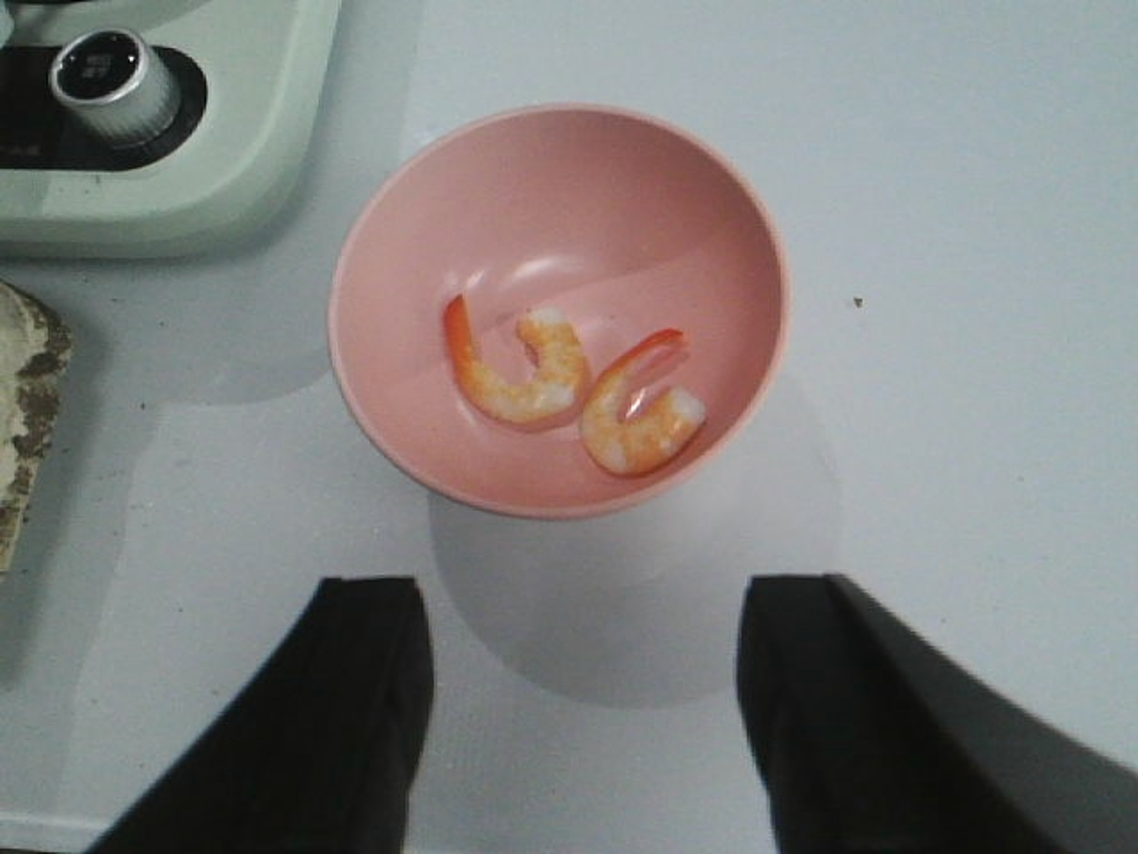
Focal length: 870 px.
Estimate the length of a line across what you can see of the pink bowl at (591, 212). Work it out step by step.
Actual size ≈ 13.4 cm
Edge pixels: (329, 311), (786, 311)
Size in the image = 786 − 329 = 457 px
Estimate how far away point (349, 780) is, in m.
0.08
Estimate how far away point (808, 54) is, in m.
0.36
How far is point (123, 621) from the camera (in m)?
0.29
